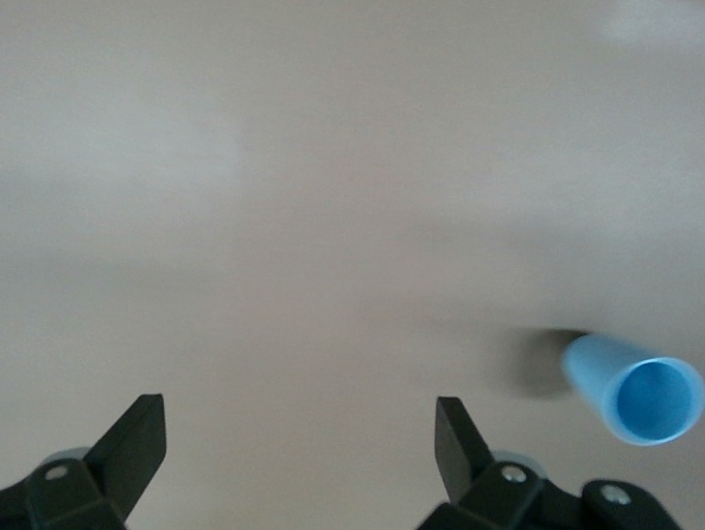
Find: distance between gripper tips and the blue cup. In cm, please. around 41.2 cm
